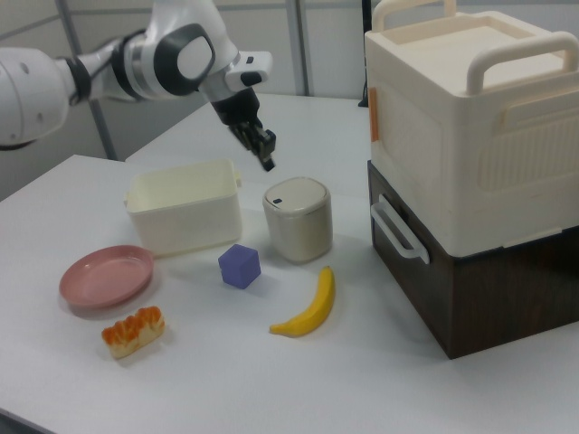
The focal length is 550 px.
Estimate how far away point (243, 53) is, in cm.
89.6
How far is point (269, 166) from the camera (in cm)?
101.5
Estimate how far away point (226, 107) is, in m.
0.91
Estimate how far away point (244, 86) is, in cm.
87.8
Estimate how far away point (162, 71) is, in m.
0.76
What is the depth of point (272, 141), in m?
0.95
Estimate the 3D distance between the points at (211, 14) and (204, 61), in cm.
8.0
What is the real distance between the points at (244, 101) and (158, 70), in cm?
18.3
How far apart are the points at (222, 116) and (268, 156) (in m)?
0.13
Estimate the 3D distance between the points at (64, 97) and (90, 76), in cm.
17.3
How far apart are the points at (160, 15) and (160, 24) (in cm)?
1.6
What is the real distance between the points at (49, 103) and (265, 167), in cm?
46.6
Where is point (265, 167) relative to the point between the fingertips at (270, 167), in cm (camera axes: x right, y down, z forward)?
-1.0, 0.1, -1.3
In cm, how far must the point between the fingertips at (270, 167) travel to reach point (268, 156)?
3.1
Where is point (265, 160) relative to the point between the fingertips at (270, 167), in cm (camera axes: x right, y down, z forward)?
-0.9, -1.1, -2.9
